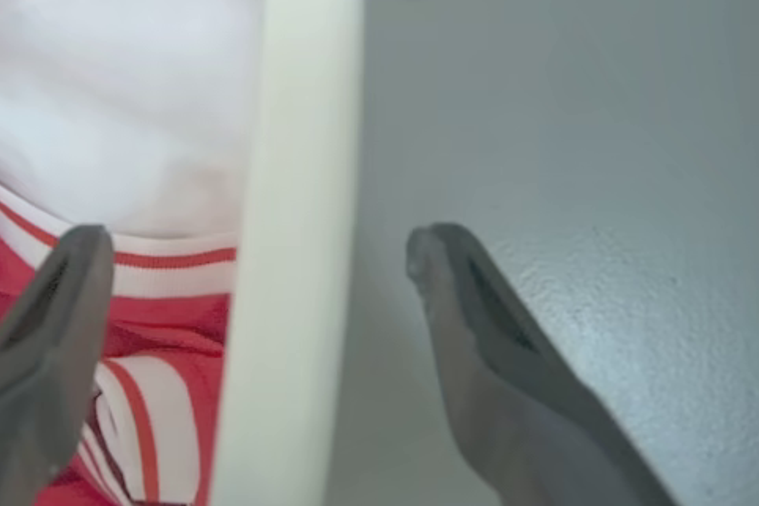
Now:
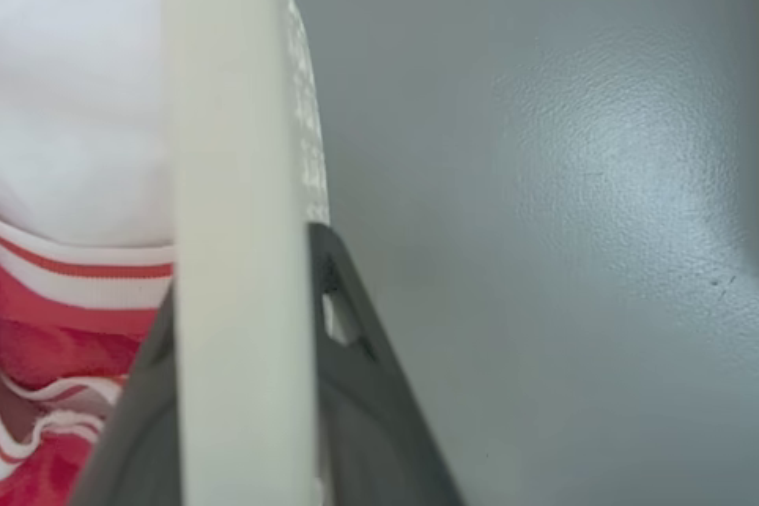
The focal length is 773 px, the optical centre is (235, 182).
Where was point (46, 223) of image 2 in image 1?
moved
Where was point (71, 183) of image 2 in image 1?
moved
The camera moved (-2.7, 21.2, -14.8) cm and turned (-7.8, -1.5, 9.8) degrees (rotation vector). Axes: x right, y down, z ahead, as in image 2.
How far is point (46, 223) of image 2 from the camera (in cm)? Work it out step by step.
In image 1: it moved, so can't triangulate
Depth by eye: about 15.9 cm
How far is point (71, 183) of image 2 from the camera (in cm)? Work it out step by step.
In image 1: it moved, so can't triangulate
Depth by eye: about 15.7 cm
